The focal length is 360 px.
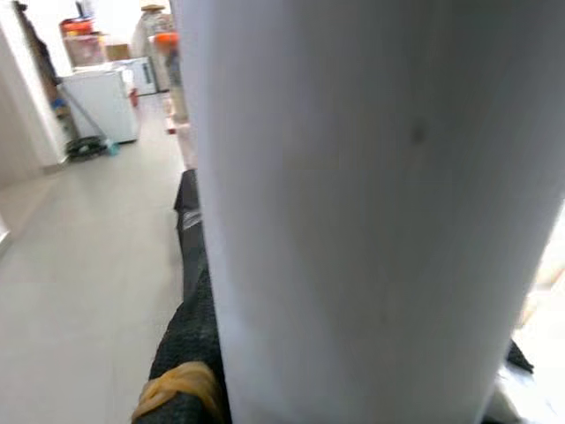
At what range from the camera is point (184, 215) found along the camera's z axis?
72.0 centimetres

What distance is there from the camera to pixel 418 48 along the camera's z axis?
0.040 metres

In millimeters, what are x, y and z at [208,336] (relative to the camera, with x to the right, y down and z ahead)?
(-14, 24, 66)

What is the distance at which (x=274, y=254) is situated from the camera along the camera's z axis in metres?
0.052

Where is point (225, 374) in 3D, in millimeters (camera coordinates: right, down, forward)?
(-11, 31, 66)

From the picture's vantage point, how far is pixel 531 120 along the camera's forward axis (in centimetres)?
4.2

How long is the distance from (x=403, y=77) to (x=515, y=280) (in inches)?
1.37

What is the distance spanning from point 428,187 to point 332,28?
2.2 cm

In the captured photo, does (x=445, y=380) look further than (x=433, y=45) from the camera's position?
Yes

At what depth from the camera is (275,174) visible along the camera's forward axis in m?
0.047

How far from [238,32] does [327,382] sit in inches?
2.08

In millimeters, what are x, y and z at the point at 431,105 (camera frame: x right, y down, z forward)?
(17, -12, 42)

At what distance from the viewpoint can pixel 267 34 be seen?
4.2 cm

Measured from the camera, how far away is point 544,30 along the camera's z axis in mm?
38

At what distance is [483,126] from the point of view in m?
0.042

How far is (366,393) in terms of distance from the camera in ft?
0.195

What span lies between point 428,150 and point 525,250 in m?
0.022
